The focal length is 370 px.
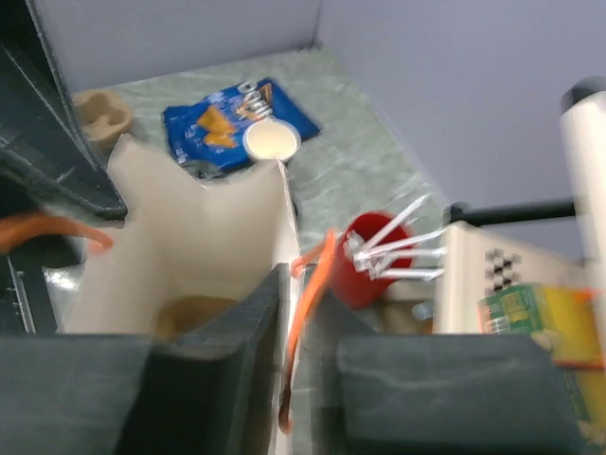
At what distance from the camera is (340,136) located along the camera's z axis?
0.805 m

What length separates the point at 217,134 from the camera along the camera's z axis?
0.717m

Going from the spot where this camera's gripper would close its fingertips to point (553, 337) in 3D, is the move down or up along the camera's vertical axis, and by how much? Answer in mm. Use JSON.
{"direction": "down", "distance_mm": 87}

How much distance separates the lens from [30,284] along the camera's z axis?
1.788 ft

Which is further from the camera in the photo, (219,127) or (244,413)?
(219,127)

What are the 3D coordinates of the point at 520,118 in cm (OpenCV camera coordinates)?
(33.4, -16.9, 58.7)

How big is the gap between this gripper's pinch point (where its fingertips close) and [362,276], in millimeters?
367

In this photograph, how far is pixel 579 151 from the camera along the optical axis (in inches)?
11.30

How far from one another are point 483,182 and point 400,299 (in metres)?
0.280

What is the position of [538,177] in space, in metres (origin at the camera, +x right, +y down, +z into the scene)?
(0.369, -0.077, 0.597)

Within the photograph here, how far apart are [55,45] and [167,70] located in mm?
209

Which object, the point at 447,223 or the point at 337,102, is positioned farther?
the point at 337,102

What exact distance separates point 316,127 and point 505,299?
1.719 feet

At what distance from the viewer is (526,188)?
0.622 meters

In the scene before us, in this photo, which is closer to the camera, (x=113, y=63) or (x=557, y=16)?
(x=557, y=16)

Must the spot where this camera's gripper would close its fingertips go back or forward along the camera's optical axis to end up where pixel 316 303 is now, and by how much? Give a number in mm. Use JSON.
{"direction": "back", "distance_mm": 48}

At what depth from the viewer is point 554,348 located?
340mm

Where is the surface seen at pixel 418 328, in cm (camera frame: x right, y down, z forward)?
(16.5, 15.7, 56.7)

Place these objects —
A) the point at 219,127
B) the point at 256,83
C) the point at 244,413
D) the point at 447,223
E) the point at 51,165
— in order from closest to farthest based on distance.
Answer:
the point at 244,413, the point at 51,165, the point at 447,223, the point at 219,127, the point at 256,83

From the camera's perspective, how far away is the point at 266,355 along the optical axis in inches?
3.73

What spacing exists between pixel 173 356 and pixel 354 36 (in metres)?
0.923

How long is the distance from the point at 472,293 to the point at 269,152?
372mm

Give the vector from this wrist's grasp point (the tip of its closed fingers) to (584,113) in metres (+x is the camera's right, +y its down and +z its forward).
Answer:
(0.226, -0.109, 0.147)

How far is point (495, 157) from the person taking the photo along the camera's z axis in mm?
651

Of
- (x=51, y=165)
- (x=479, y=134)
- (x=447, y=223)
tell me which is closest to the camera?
(x=51, y=165)

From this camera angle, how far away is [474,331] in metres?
0.404

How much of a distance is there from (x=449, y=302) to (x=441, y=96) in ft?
1.464
